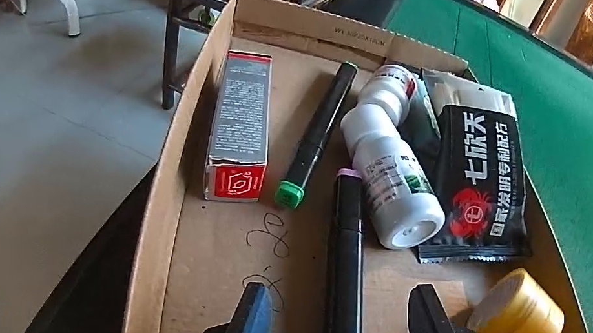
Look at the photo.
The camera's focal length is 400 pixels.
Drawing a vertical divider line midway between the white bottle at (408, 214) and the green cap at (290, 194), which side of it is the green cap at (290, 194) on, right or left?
left
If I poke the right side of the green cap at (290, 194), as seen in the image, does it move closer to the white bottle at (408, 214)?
no
